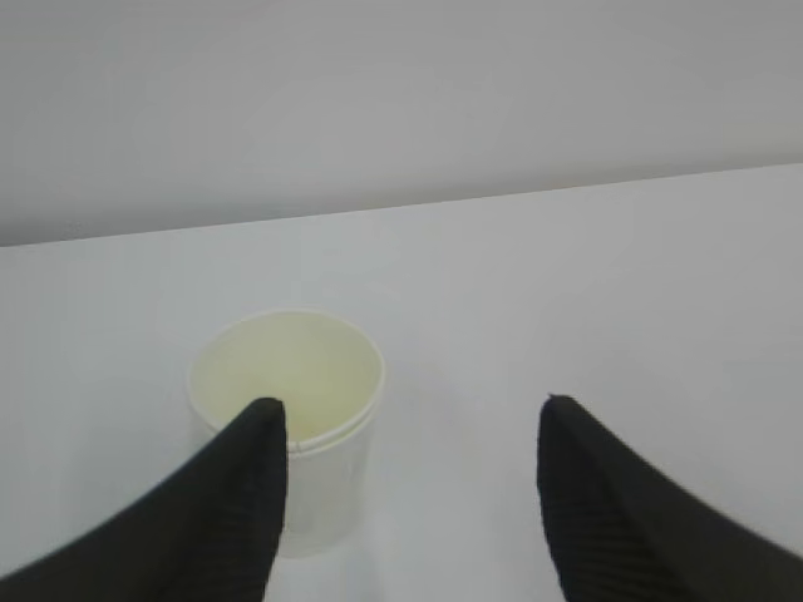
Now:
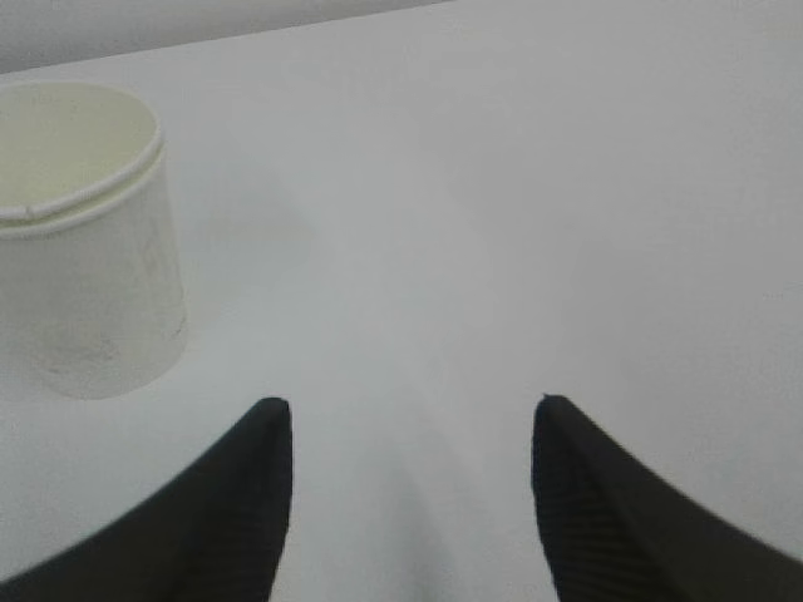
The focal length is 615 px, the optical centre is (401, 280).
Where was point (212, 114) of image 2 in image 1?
[383, 284]
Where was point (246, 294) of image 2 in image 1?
[407, 473]
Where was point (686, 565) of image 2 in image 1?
on the gripper
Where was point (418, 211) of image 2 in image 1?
hidden
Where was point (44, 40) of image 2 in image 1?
[252, 195]
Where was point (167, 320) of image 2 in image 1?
[354, 503]
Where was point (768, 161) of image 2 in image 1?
out of view
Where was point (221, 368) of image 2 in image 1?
[386, 546]
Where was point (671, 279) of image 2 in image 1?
[796, 524]
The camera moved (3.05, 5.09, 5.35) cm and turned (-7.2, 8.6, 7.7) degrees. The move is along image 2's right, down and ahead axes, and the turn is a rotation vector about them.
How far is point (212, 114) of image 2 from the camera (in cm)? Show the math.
Match in image 1: (383, 284)
Lens distortion: small
Without the rotation = (383, 284) rotated by (7.2, -8.6, -7.7) degrees = (285, 215)
Disparity in y = 215 − 114 = 101 px
Pixels from centre = 215 − 280 = -65 px
Depth = (focal length × move down − pixels from centre × move ahead) ÷ disparity = (615 × 5.09 − (-65) × 5.35) ÷ 101 = (3130.35 − (-347.75)) ÷ 101 = 3478.1 ÷ 101 = 34.4 cm
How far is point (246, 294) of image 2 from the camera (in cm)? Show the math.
Match in image 1: (407, 473)
Lens distortion: small
Without the rotation = (407, 473) rotated by (7.2, -8.6, -7.7) degrees = (336, 396)
Disparity in y = 396 − 294 = 102 px
Pixels from centre = 396 − 280 = 116 px
Depth = (focal length × move down − pixels from centre × move ahead) ÷ disparity = (615 × 5.09 − 116 × 5.35) ÷ 102 = (3130.35 − 620.6) ÷ 102 = 2509.75 ÷ 102 = 24.6 cm
